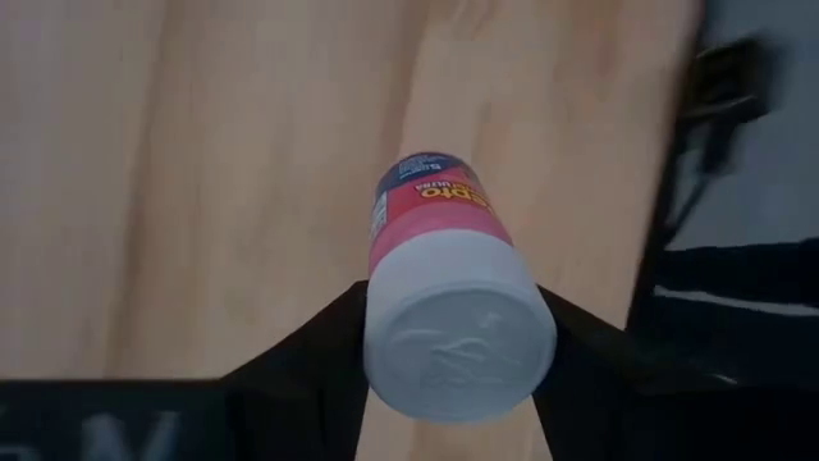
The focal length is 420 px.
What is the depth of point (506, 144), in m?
0.28
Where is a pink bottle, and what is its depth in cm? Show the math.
Pixel: (440, 277)
Endpoints: (368, 283), (541, 293)
Apparent size = sqrt((541 - 368)^2 + (293 - 283)^2) = 173 px
True size: about 3.5 cm
Depth = focal length * true size / apparent size = 420 * 3.5 / 173 = 8.5 cm
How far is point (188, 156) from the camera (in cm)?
22.5
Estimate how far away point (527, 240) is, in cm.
28.6
